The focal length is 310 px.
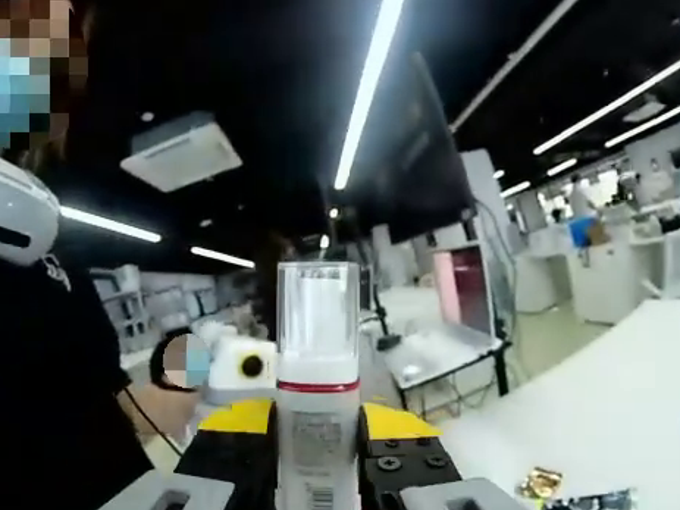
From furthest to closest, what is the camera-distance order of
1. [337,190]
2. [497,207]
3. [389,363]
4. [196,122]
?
1. [337,190]
2. [497,207]
3. [196,122]
4. [389,363]

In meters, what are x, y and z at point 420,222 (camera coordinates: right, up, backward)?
(0.215, 0.086, -0.805)

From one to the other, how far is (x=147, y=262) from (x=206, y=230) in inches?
53.77

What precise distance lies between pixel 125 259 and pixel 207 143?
3.551 metres

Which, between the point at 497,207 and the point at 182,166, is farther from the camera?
the point at 497,207

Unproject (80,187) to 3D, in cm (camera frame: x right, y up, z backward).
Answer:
(-293.2, 79.1, -254.5)

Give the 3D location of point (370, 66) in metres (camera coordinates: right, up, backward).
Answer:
(0.243, 1.372, -1.964)

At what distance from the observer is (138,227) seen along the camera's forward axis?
4.241 meters

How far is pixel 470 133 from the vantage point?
4052 mm

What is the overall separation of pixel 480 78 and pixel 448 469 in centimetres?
364.7

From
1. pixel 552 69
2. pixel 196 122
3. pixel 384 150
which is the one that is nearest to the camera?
pixel 384 150

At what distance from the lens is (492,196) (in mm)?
4233

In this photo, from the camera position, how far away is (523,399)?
1.878 ft

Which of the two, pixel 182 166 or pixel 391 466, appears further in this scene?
pixel 182 166

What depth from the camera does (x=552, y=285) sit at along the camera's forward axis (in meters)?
3.036

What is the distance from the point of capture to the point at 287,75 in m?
2.237

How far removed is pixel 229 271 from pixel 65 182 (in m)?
3.455

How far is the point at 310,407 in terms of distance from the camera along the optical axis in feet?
0.317

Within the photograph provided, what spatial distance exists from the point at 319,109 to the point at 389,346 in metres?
2.588

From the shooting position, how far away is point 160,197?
3.659 m

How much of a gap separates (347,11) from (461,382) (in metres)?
2.871

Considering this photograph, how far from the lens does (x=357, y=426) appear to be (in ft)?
0.325

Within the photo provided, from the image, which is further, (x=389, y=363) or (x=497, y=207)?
(x=497, y=207)
